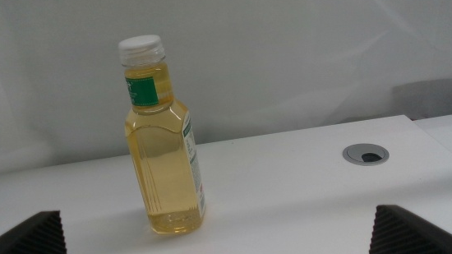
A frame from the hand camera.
Is the yellow bottle left or right of the gripper, and by how much (m)? Round it.
Left by 0.05 m.
How far ahead, along the approach direction, is the yellow bottle from the gripper fingers (m)? Round it.
0.21 m.
